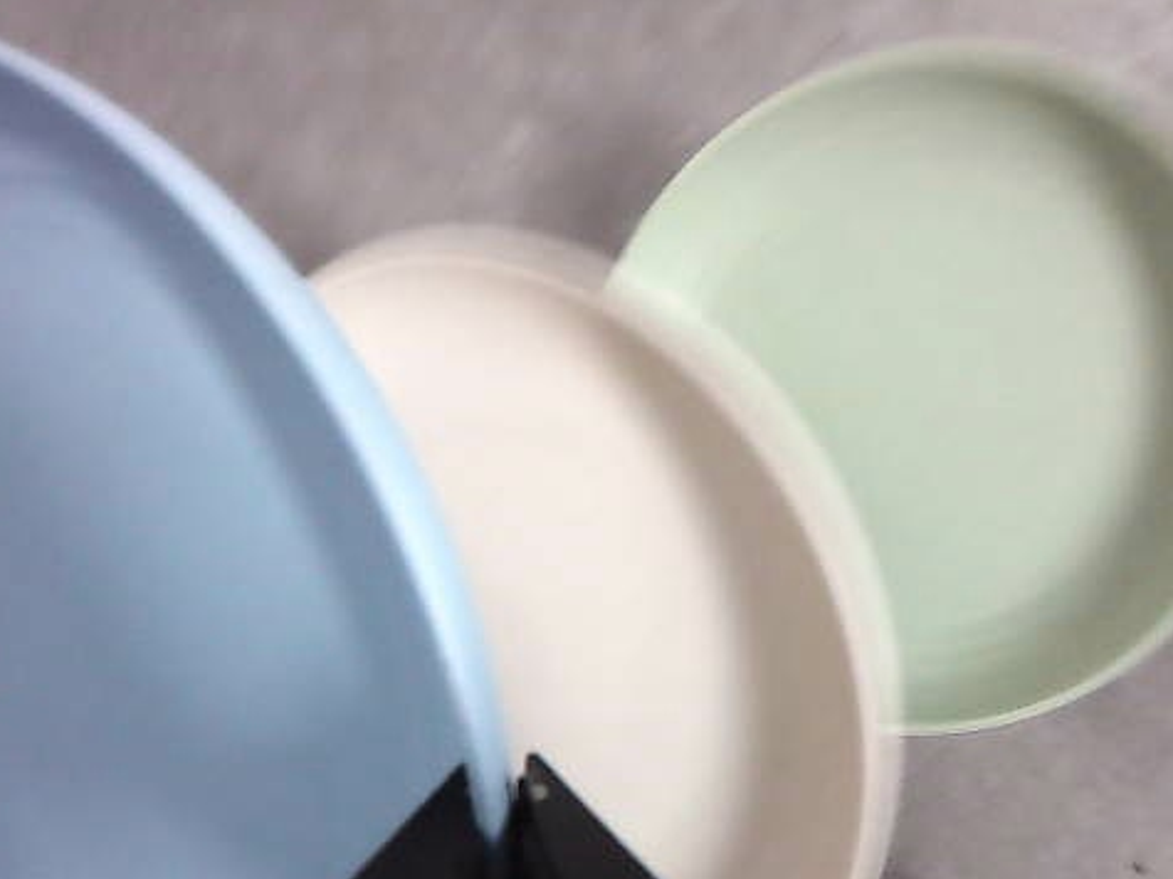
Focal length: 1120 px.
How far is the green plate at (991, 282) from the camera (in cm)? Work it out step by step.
Real size: about 17.9 cm
Opposite edges: (817, 78), (1171, 631)
Apparent size = sqrt((1171 - 817)^2 + (631 - 78)^2) = 657 px
Depth = focal length * real size / apparent size = 1120 * 17.9 / 657 = 30.5 cm
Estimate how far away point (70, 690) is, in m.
0.175
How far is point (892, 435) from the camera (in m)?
0.350
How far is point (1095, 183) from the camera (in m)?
0.308
